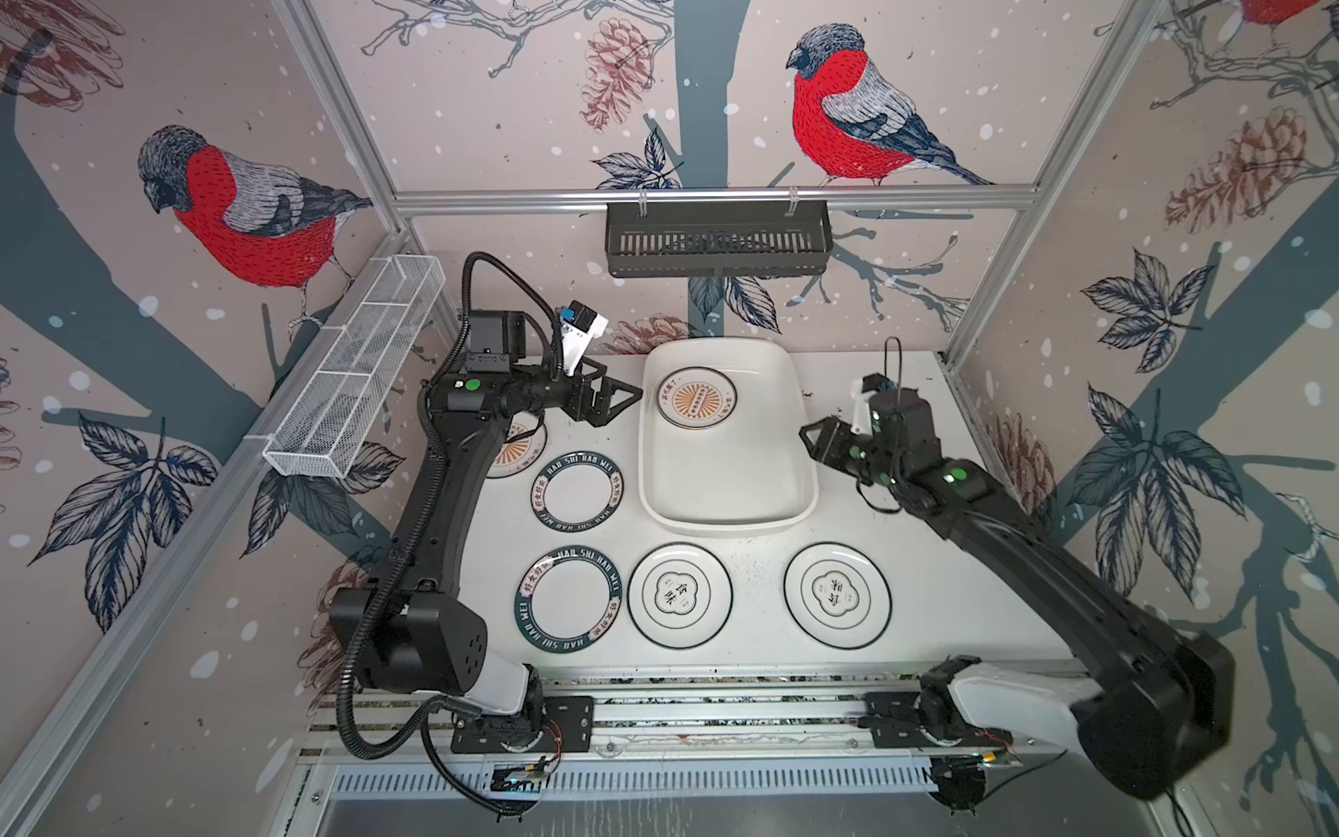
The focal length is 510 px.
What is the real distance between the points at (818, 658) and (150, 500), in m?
0.885
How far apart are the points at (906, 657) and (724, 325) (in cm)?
75.8
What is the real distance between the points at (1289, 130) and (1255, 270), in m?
0.146
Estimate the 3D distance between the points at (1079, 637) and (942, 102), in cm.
82.4
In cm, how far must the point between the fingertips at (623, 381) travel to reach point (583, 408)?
10.6
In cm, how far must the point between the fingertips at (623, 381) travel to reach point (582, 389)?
11.1
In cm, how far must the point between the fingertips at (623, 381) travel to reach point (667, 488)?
32.1
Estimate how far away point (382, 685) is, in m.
0.449
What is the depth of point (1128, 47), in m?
0.750
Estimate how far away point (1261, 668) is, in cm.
59.1
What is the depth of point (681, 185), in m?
0.959
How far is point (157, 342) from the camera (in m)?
0.575
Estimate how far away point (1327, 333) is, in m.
0.513
